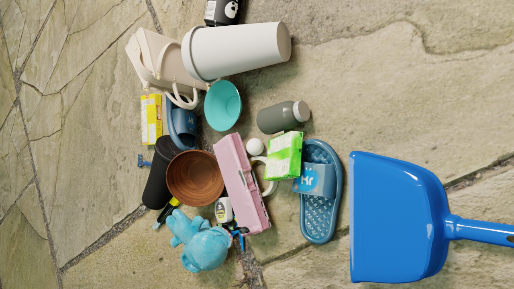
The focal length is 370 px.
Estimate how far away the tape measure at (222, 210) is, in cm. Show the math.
Edge pixels: (223, 196), (223, 223)
Physical size: about 6.6 cm
Size in the image = 223 - 196 = 27 px
Distance = focal length * physical size / size in the image = 370 * 6.6 / 27 = 90.4 cm
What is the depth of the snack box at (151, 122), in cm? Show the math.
Edge pixels: (151, 93), (152, 144)
Physical size: about 15.4 cm
Size in the image = sqrt((152 - 151)^2 + (144 - 93)^2) = 51 px
Distance = focal length * physical size / size in the image = 370 * 15.4 / 51 = 111.7 cm
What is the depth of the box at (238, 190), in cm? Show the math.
Edge pixels: (225, 136), (257, 233)
Physical size: about 23.6 cm
Size in the image = sqrt((257 - 225)^2 + (233 - 136)^2) = 102 px
Distance = focal length * physical size / size in the image = 370 * 23.6 / 102 = 85.6 cm
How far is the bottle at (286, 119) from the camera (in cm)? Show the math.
Edge pixels: (257, 125), (309, 108)
Physical size: about 11.5 cm
Size in the image = sqrt((309 - 257)^2 + (125 - 108)^2) = 55 px
Distance = focal length * physical size / size in the image = 370 * 11.5 / 55 = 77.4 cm
